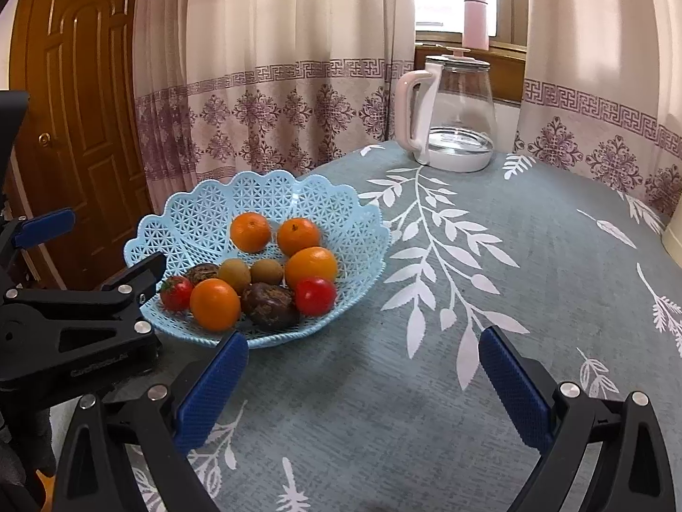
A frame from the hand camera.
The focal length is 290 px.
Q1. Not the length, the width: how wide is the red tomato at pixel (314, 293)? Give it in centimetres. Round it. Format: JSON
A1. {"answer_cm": 3}

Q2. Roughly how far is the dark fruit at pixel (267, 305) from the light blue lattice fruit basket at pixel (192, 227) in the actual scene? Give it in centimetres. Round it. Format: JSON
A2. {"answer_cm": 14}

